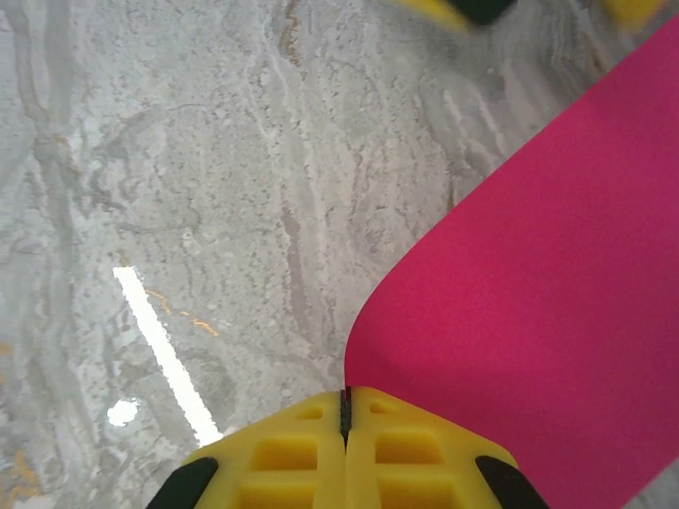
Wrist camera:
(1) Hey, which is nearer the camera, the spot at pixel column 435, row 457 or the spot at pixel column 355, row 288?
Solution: the spot at pixel column 435, row 457
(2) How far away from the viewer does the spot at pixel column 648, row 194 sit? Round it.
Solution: 11 centimeters
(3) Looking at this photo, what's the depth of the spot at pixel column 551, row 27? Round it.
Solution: 16 centimeters
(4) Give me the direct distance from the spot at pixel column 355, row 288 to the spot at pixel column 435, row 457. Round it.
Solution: 8 centimeters
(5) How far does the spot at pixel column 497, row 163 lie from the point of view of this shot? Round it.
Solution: 15 centimeters
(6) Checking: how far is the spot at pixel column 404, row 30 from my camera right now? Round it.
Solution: 16 centimeters
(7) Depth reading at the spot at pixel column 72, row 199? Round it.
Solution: 15 centimeters
